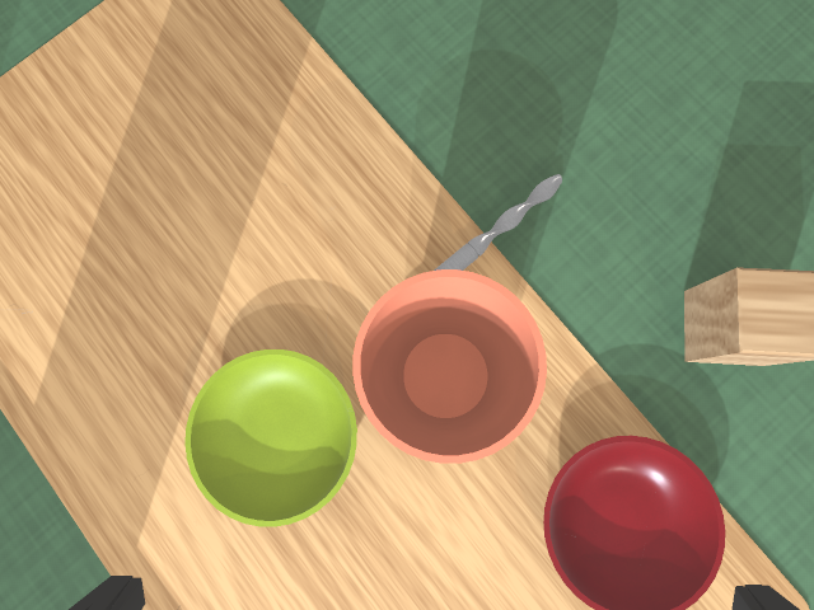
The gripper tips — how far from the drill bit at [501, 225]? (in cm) 27
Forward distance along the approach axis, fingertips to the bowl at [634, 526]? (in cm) 20
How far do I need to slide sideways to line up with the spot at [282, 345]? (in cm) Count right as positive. -9
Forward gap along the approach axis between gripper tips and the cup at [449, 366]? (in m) 0.23
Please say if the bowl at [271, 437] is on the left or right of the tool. left
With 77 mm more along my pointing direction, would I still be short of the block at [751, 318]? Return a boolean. true
